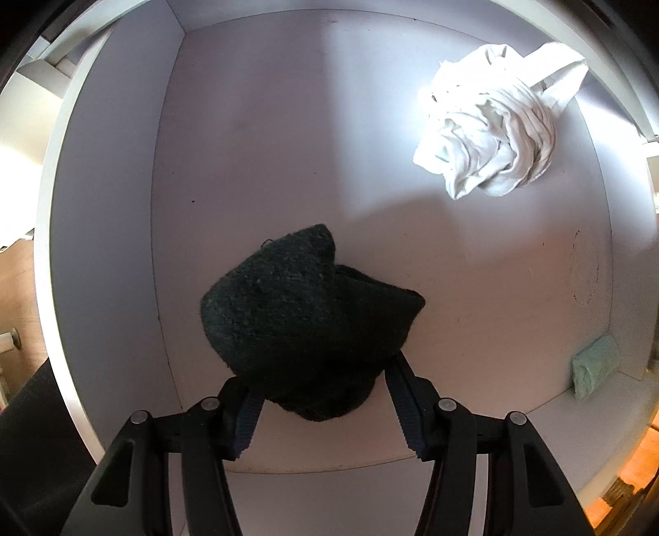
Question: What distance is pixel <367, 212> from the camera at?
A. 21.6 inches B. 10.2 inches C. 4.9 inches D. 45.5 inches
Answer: C

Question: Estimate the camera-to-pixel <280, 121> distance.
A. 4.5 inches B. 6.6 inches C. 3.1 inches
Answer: A

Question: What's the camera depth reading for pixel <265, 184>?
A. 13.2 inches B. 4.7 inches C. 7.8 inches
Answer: B

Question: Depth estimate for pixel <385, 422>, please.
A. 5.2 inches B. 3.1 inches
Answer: A

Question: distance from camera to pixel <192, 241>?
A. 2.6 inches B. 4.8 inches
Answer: B

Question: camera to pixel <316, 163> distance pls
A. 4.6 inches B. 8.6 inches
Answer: A

